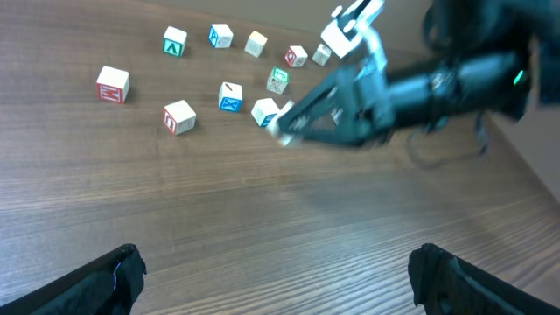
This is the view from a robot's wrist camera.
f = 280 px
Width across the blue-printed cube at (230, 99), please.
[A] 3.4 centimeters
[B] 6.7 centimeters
[A]
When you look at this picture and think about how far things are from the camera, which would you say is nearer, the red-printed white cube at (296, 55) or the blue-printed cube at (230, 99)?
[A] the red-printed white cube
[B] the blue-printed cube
[B]
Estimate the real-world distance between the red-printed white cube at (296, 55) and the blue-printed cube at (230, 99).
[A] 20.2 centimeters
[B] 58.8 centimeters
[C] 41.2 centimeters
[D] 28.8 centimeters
[A]
